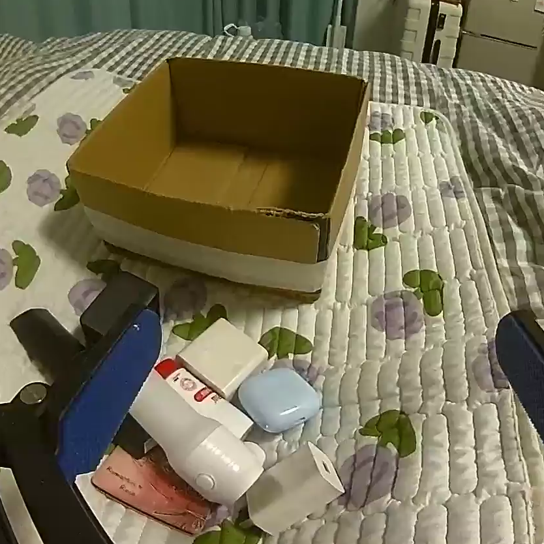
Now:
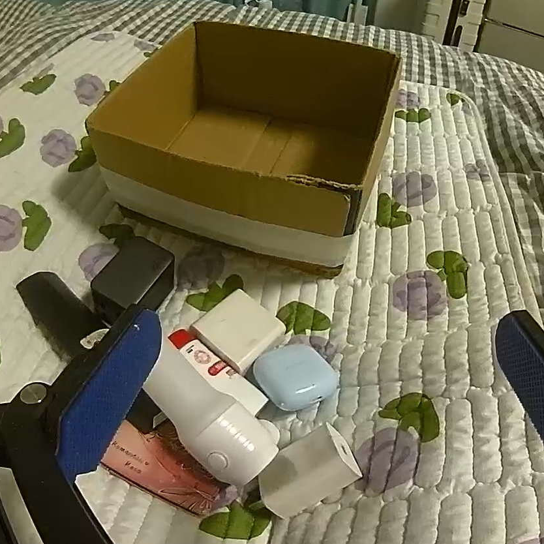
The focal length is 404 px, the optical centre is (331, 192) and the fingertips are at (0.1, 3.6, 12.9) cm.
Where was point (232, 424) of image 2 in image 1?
[217, 446]
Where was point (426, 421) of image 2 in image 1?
[404, 437]
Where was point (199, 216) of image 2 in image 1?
[180, 250]
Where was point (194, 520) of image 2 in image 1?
[187, 538]
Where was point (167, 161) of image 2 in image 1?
[146, 199]
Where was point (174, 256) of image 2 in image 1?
[159, 289]
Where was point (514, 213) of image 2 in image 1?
[489, 228]
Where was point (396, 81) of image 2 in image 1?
[366, 105]
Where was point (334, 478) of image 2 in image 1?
[318, 494]
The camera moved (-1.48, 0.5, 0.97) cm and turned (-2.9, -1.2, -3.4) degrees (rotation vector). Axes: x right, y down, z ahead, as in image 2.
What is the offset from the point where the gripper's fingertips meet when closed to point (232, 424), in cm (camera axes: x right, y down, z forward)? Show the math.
Same point in image 1: (217, 446)
Lens distortion: too large to triangulate
Estimated depth: about 17.0 cm
Right of the camera: about -4.8 cm
Down from the camera: about 11.4 cm
From the fingertips = (right, down, depth) - fingertips = (-4.8, 11.4, 17.0) - (0.1, 3.6, 12.9) = (-4.9, 7.8, 4.1) cm
Between the fingers? no
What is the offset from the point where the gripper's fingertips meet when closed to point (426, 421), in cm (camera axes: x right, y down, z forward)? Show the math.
Same point in image 1: (404, 437)
Lens distortion: too large to triangulate
Estimated depth: about 19.1 cm
Right of the camera: about 5.2 cm
Down from the camera: about 12.5 cm
From the fingertips = (right, down, depth) - fingertips = (5.2, 12.5, 19.1) - (0.1, 3.6, 12.9) = (5.1, 8.9, 6.2) cm
Between the fingers? no
